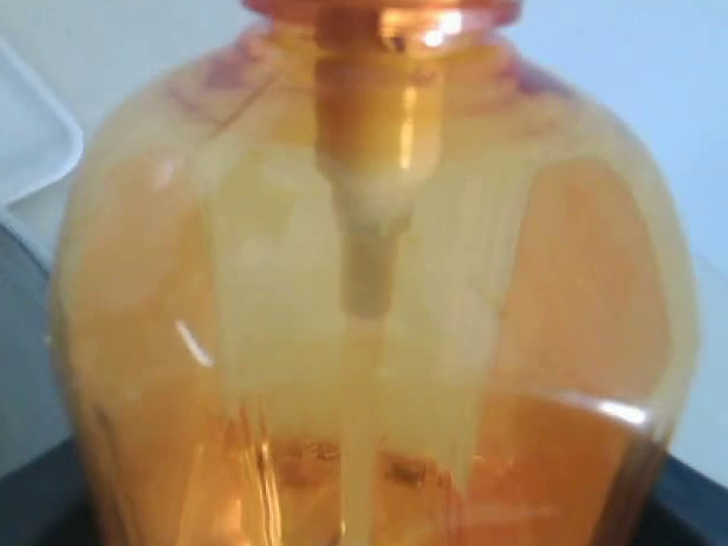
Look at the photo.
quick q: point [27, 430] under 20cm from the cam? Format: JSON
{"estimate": false}
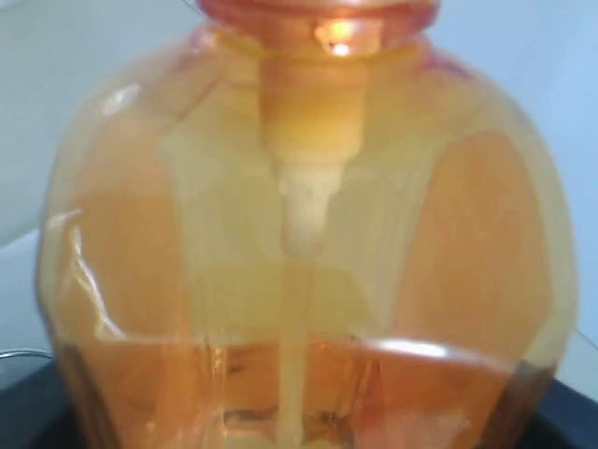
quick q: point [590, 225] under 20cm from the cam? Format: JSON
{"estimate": false}
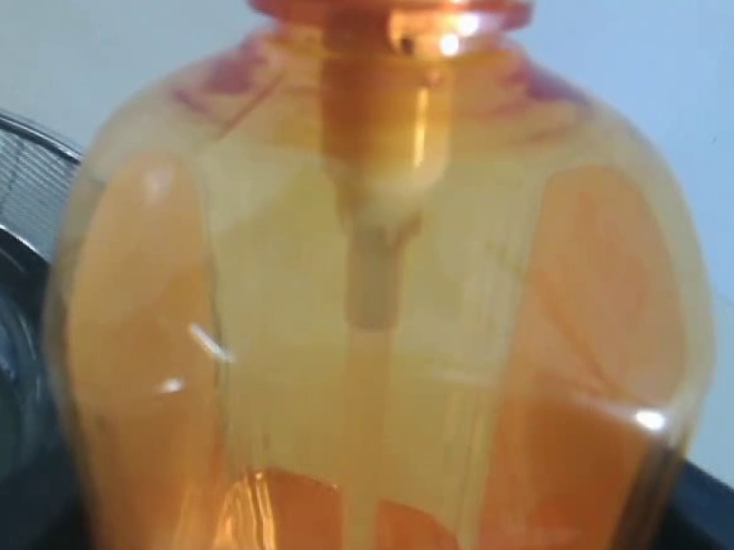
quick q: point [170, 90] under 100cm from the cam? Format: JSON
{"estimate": true}
